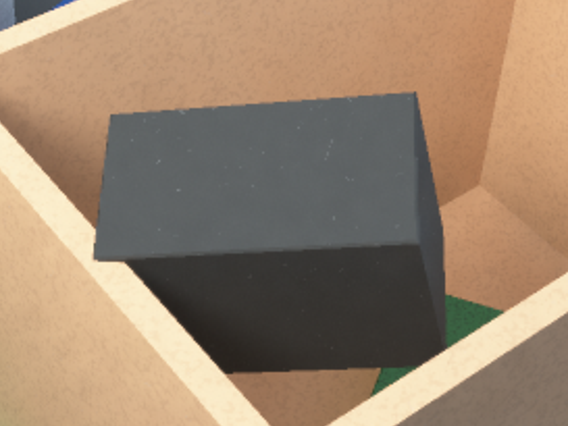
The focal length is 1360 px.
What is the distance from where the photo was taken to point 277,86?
1.842 feet

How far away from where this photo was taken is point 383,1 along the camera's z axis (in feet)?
1.875

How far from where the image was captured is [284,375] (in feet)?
2.087

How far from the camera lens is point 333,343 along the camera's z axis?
1.437 feet
